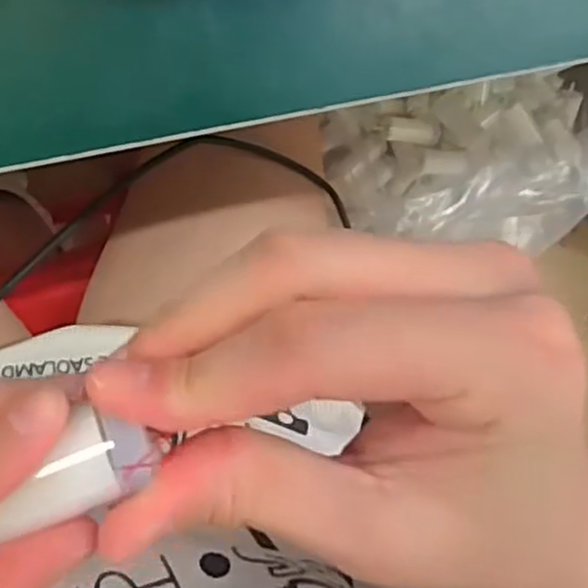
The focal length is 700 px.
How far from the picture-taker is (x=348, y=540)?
148mm

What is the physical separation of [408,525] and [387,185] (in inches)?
19.56

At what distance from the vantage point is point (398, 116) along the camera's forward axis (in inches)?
23.96

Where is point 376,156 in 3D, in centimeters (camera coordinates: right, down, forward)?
(6.9, -12.2, 60.7)

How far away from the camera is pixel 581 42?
0.24 meters

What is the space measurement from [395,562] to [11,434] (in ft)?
0.26

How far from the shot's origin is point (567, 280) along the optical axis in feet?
3.64

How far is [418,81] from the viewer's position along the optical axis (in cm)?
23.3

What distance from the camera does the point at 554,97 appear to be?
0.64 metres

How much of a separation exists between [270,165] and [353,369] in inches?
14.09

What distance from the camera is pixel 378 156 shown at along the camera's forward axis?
60.7 centimetres

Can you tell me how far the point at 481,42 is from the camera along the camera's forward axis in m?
0.23

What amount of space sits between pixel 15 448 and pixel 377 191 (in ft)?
1.73

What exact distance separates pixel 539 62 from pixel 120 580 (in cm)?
22.4

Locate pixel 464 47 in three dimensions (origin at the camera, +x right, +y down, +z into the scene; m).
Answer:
(0.055, -0.082, 0.231)

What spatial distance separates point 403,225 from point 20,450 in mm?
390

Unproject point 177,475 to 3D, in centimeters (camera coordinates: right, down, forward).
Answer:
(-2.3, 3.4, 13.9)

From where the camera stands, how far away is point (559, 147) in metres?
0.64
